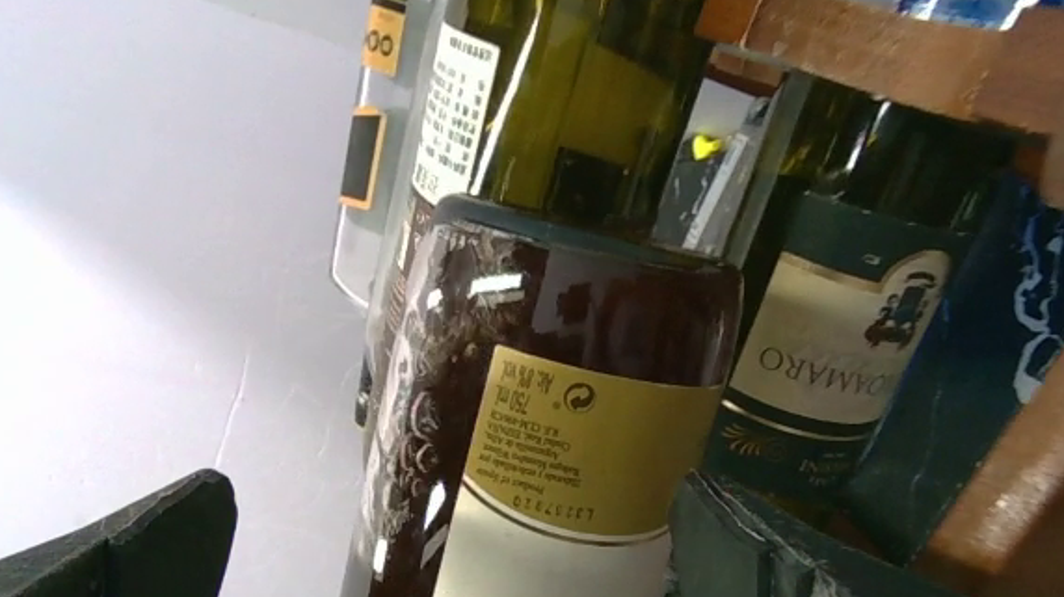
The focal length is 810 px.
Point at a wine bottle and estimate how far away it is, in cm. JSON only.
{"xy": [551, 380], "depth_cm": 14.0}
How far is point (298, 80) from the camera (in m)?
0.655
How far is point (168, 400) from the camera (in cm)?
65.1
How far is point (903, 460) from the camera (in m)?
0.431
